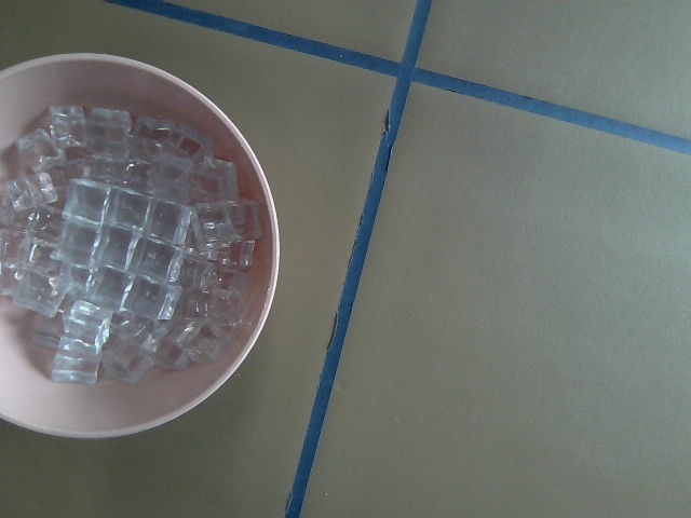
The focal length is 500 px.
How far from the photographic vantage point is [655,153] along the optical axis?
358 mm

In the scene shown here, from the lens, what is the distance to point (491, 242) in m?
0.358

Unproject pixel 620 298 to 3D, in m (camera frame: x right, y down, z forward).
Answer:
(0.198, 0.030, 0.362)

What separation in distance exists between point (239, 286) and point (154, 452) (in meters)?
0.148

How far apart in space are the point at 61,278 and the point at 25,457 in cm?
15.2

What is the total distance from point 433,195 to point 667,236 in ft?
0.566

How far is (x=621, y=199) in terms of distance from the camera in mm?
358

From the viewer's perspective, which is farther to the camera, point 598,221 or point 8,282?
point 598,221

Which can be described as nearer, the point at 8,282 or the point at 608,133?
the point at 8,282

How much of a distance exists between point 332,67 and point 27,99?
19.0 centimetres

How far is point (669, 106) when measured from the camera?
1.170 ft

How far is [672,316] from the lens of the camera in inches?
14.25

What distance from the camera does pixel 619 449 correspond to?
0.365 metres

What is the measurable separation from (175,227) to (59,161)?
0.082 metres

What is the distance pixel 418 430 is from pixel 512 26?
296 millimetres

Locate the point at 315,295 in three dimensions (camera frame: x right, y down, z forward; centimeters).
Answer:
(-2.2, 2.7, 35.7)

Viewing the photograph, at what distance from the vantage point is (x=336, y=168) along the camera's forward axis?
354 millimetres

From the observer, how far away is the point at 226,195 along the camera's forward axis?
1.004ft

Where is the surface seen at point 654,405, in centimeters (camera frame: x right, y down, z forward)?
(22.5, 10.8, 36.4)

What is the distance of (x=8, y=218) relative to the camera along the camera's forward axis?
0.307 metres
